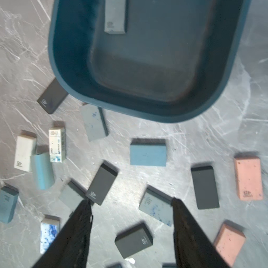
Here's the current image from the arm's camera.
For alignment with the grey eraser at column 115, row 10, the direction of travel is left.
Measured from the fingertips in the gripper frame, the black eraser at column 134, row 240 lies zero centimetres right, fifteen centimetres down and seven centimetres forward.
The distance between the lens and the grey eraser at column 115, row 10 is twenty-one centimetres.
